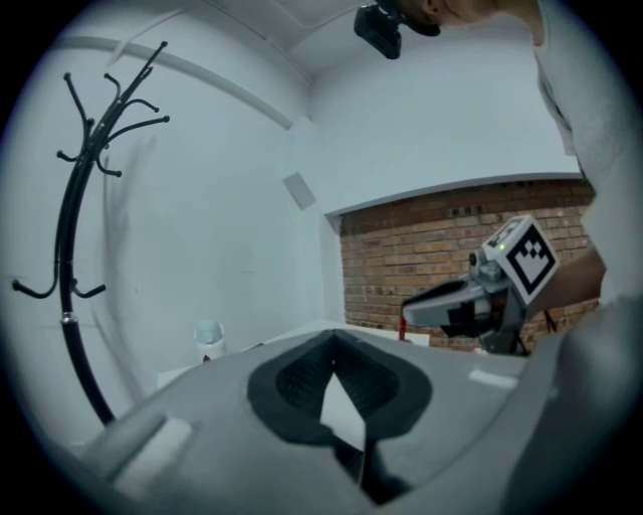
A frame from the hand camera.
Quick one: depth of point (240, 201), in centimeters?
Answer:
64.7 centimeters
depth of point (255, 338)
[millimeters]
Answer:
627 millimeters
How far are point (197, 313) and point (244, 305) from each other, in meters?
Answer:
0.204 meters
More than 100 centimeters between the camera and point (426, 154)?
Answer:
no
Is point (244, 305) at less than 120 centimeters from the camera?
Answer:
yes
